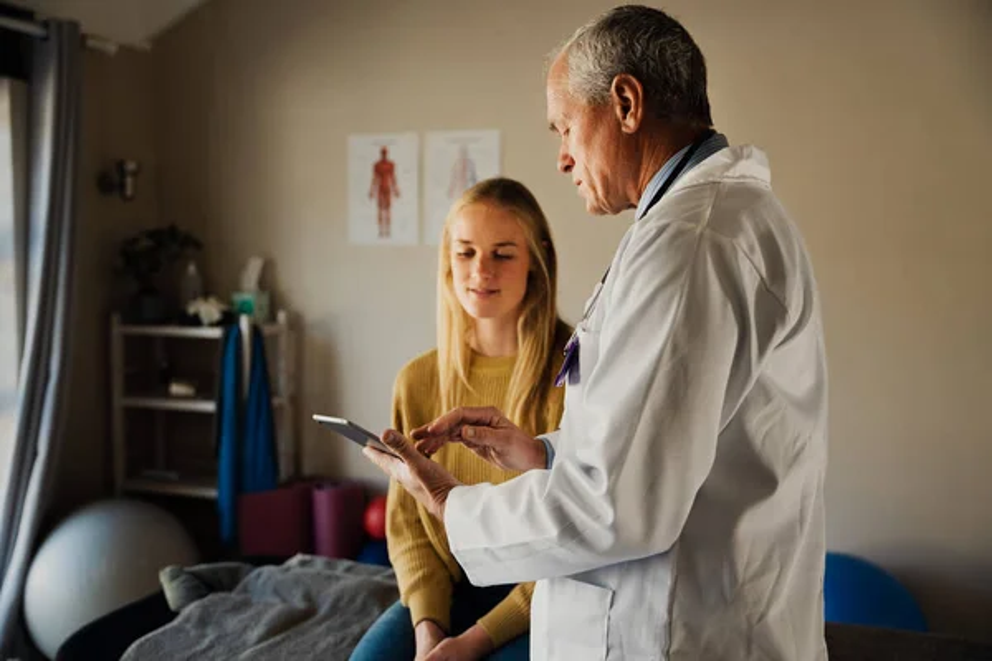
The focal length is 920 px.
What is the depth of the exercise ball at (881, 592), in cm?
257.0
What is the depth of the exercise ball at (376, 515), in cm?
313.3
